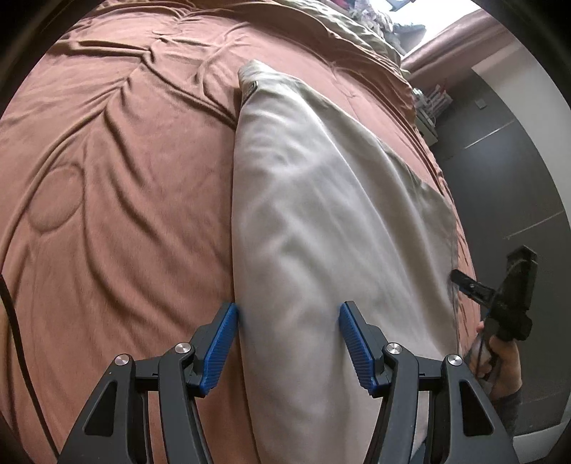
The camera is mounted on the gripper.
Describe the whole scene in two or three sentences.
A long, pale beige piece of cloth lies across a bed with a rumpled reddish-brown cover. Two black gripper fingers with blue tips reach in from the bottom, and on the right a person's hand holds another black gripper-like device at the cloth's edge. A dark grey floor is visible to the right, with some clutter beyond the far end of the bed.

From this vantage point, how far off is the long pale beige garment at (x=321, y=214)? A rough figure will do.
13 centimetres.

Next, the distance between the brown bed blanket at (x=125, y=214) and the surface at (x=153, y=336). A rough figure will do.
8 centimetres.

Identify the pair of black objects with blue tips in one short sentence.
They are the two fingers of a gripper.

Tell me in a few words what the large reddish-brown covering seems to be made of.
Soft, wrinkled fabric.

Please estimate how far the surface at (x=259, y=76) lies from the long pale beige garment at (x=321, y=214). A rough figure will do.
15 centimetres.

